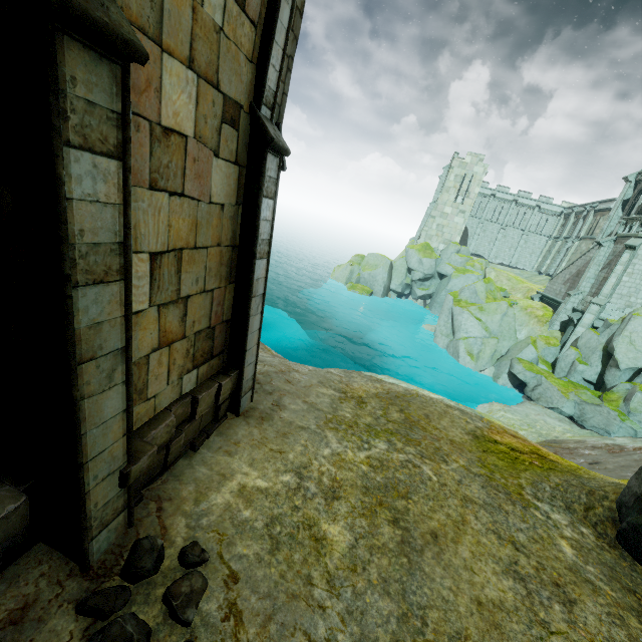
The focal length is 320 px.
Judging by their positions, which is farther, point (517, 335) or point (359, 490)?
point (517, 335)

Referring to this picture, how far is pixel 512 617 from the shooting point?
496 centimetres

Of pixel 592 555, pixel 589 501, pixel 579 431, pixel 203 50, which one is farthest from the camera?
pixel 579 431

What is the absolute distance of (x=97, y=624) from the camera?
11.7 ft

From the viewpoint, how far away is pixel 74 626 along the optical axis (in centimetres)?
348

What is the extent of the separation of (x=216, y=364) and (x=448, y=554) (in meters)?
5.60

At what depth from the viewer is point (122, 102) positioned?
9.80 ft

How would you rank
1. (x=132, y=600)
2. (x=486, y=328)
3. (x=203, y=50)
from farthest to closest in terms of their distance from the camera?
(x=486, y=328) → (x=203, y=50) → (x=132, y=600)

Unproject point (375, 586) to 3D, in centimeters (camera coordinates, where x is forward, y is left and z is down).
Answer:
(491, -84, 406)

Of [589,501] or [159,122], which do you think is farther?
[589,501]

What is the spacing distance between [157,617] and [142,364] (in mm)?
3057

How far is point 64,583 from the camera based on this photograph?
12.3ft

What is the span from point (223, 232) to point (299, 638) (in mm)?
5990

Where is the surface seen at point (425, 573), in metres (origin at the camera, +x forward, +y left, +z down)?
(5.30, -1.73, 4.17)

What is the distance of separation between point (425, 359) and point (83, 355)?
29.9 meters

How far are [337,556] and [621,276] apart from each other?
97.3ft

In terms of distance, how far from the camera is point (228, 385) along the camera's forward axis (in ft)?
22.1

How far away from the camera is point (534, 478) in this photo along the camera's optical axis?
26.5ft

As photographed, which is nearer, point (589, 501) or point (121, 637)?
point (121, 637)

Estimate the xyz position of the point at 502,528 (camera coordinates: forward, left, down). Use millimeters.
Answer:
(6555, -3697, 4230)

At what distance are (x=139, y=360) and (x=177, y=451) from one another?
2.06 metres

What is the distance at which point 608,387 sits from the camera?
20.7m

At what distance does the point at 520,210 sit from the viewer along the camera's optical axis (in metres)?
55.1
